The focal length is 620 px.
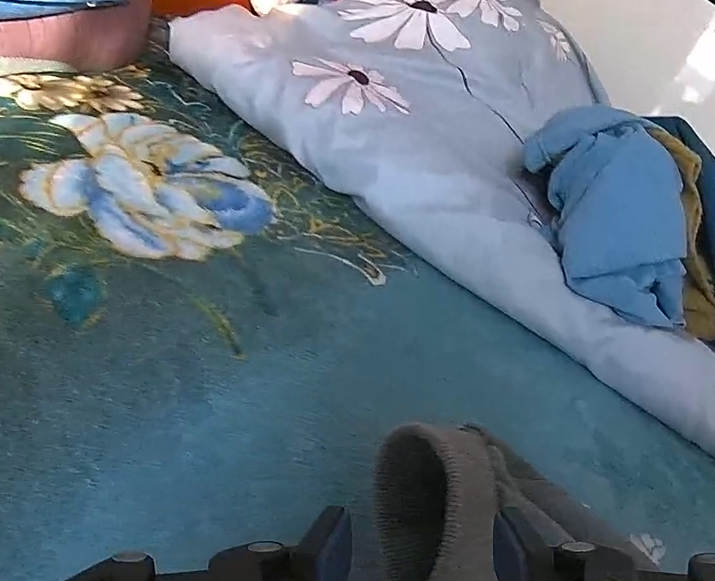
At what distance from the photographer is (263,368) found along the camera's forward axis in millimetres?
328

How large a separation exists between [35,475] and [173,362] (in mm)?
102

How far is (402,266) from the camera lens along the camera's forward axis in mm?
498

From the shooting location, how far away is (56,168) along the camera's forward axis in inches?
15.69

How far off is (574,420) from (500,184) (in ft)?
0.796

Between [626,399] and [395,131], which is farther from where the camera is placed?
[395,131]

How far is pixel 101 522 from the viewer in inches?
8.25

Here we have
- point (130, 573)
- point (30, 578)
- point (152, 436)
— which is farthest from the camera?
point (152, 436)

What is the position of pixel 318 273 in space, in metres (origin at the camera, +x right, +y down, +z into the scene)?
(-0.028, -0.012, 0.437)

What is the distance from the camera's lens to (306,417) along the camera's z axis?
0.311 m

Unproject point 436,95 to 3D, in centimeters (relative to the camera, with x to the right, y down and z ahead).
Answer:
(9.0, -23.5, 71.3)

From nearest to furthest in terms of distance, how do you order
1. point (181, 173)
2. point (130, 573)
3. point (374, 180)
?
point (130, 573) < point (181, 173) < point (374, 180)

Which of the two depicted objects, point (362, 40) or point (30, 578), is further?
point (362, 40)

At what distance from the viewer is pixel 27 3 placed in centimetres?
41.3

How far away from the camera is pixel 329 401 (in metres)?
0.329

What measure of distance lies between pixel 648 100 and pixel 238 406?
5.276ft

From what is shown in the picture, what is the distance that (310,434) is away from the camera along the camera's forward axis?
0.301 m

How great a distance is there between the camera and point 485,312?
0.494 meters

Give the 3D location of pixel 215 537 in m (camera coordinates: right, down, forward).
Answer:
(-0.058, 0.096, 0.228)

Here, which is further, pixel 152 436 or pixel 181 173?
pixel 181 173

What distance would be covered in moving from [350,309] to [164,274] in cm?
12.6

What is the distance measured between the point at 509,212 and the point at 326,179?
0.535 ft

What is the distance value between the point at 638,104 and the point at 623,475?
1.447 metres
